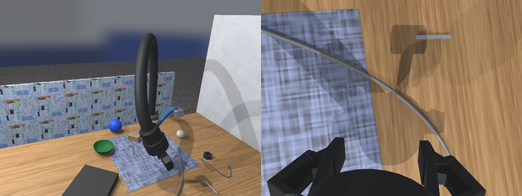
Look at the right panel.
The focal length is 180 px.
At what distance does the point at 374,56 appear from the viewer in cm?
25.0

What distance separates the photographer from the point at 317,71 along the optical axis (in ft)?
0.770

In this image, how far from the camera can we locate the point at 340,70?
24.0 cm

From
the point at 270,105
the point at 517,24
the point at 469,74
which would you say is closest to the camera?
the point at 270,105

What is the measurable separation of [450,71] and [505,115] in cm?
10.6

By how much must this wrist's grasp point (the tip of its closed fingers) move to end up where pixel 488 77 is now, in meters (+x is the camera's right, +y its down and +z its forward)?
(0.155, -0.078, 0.108)

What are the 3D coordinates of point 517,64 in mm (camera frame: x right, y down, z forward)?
(196, -53, 287)

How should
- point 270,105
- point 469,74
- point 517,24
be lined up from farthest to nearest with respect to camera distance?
point 517,24 > point 469,74 > point 270,105

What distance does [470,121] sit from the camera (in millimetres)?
264

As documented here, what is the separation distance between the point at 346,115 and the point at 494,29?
25.9 cm

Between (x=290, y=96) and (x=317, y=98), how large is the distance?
33 millimetres

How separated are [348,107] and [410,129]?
0.087 metres

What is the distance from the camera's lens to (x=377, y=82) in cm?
24.3

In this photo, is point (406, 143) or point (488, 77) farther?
point (488, 77)

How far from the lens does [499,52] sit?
0.931ft

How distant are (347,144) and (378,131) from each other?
0.138 ft

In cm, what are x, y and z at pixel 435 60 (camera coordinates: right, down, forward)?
(6.4, -5.4, 26.5)

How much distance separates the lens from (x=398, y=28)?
0.853 feet

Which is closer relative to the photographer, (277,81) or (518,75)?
(277,81)

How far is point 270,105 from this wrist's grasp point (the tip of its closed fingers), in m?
0.152

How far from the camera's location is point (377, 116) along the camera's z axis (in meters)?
0.243

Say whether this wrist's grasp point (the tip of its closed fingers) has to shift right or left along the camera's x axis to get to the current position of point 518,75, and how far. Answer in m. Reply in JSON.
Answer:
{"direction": "right", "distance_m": 0.206}

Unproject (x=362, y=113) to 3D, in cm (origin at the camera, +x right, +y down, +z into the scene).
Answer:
(-3.8, 2.1, 23.9)

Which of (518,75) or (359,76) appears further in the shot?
(518,75)

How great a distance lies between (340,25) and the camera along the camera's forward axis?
0.246 metres

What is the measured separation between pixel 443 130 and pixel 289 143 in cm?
19.9
